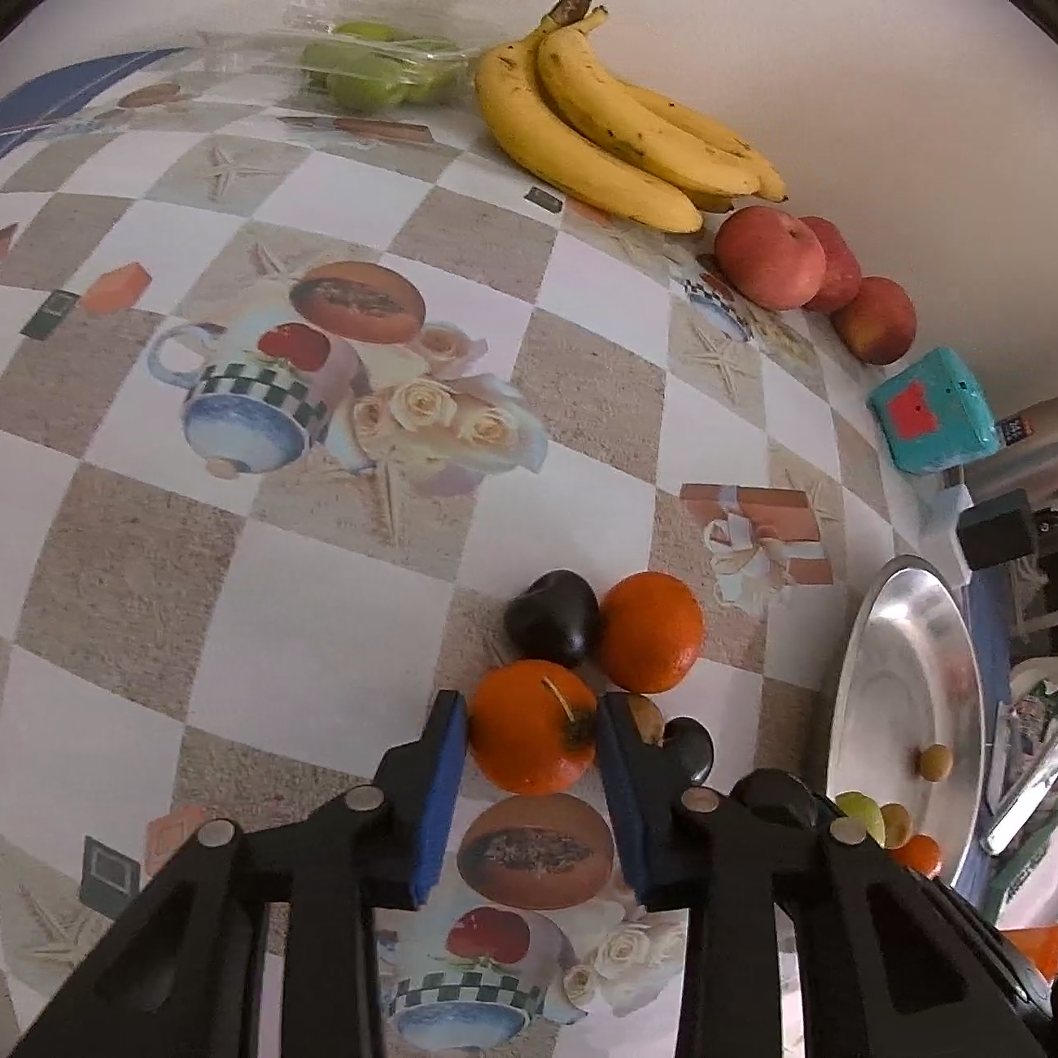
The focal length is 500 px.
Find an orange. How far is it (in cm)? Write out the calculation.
Pixel: (649, 640)
Edges: (646, 694), (656, 571)
Apparent size = √((656 - 646)² + (694 - 571)²) = 123 px
True size ≈ 3.6 cm
Depth = focal length × true size / apparent size = 500 × 3.6 / 123 = 14.6 cm
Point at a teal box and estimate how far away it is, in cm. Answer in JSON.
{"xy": [934, 417], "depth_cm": 25.5}
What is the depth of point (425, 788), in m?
0.083
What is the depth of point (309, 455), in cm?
14.0
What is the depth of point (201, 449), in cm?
12.6
